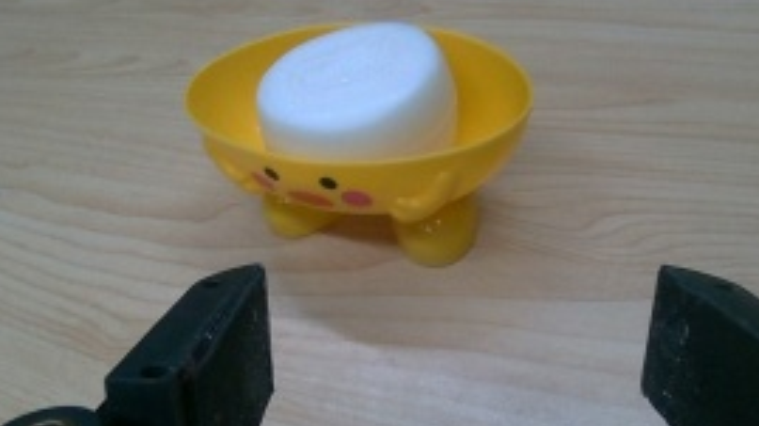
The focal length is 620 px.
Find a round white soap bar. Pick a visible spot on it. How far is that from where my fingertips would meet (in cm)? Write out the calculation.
Where the fingertips would meet: at (456, 320), depth ≈ 11.2 cm
Round white soap bar: at (356, 94), depth ≈ 18.8 cm
Ahead = object depth - fingertip depth = 18.8 - 11.2 = 7.6 cm
Right of the fingertips ≈ -2.5 cm
Down from the fingertips ≈ -6.5 cm
Straight-line distance = sqrt(ahead^2 + right^2 + down^2) = sqrt(7.6^2 + (-2.5)^2 + (-6.5)^2) = 10.3 cm
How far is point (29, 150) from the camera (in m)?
0.322
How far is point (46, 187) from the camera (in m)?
0.299
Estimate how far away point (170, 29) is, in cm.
37.8
